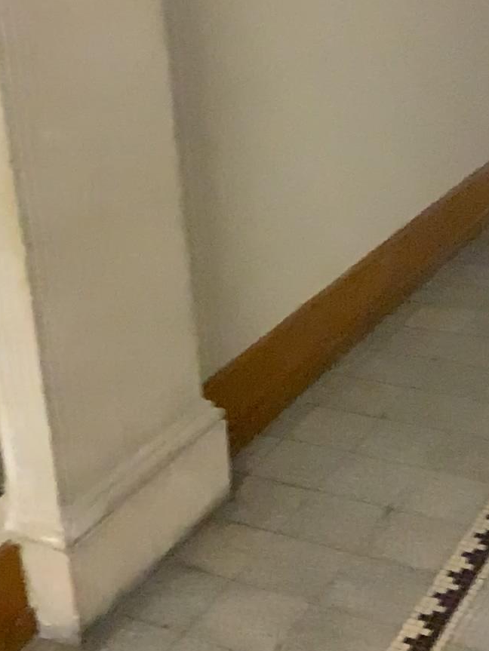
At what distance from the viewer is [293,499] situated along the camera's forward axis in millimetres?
3013

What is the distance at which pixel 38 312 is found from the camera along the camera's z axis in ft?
7.71

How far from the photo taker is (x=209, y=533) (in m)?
2.90

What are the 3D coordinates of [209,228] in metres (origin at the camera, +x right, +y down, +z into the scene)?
(-0.09, -0.25, 3.10)

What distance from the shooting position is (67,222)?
238 centimetres

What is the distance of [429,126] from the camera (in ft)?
13.9

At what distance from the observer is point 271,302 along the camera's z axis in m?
3.42

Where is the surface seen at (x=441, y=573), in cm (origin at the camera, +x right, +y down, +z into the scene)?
(43, 54, 266)

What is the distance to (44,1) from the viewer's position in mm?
2211

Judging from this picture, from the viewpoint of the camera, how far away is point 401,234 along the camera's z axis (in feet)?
13.5

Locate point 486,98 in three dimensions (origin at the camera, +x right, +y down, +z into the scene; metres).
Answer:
(0.96, -0.90, 4.68)

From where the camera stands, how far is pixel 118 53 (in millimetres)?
2435
